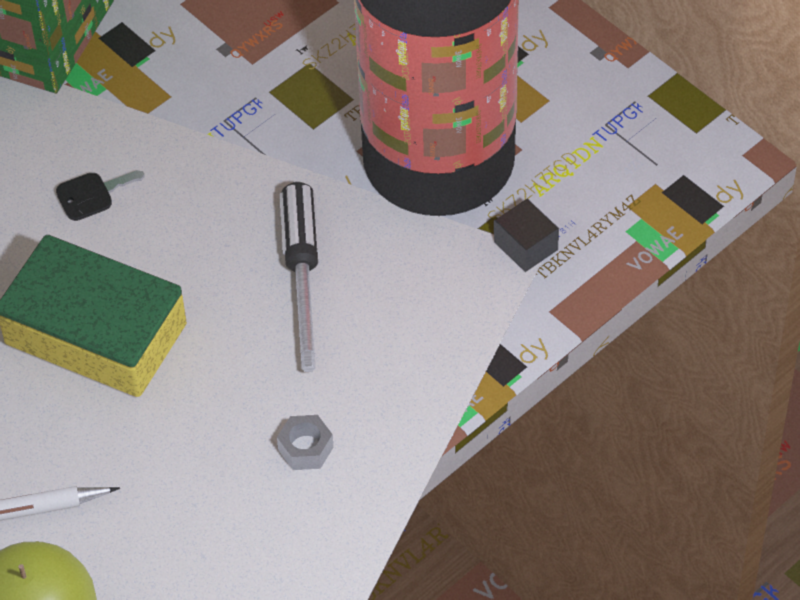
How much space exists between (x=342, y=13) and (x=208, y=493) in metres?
0.341

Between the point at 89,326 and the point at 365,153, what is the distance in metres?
0.194

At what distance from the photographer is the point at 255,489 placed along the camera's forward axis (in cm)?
140.0

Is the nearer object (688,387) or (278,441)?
(278,441)

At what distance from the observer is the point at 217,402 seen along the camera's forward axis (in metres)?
1.432

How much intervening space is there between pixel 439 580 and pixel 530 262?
841mm

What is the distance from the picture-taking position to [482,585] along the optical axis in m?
2.266

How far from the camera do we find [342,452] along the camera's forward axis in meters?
1.412

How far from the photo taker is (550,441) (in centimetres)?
201.6

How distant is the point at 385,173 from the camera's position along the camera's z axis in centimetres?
148.8

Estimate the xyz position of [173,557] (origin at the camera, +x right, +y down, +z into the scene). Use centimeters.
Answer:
(-11.8, 13.4, 137.8)

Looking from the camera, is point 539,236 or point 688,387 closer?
point 539,236

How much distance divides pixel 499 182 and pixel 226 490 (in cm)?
24.6

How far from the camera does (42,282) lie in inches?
56.54

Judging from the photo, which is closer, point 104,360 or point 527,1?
point 104,360

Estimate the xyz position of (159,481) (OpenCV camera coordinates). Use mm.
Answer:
(-128, 96, 1404)

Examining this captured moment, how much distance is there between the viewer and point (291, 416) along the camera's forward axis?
4.625 feet
